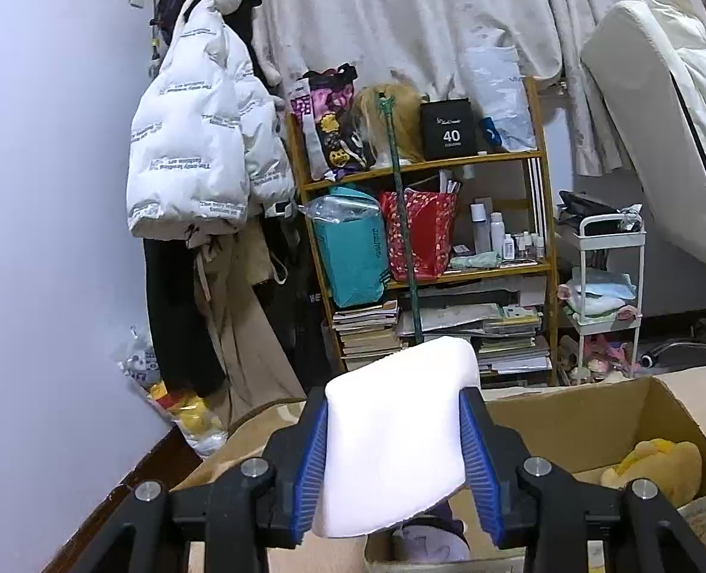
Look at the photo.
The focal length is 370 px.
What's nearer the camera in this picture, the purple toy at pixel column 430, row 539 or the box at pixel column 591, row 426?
the purple toy
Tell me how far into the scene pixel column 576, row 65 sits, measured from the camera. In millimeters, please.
approximately 857 mm
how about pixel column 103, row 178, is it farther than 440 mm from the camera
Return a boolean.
true
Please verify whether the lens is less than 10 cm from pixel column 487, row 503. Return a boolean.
true
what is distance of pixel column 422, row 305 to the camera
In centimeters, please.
approximately 110.2 cm
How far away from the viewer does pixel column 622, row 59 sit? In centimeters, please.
approximately 59.5 cm
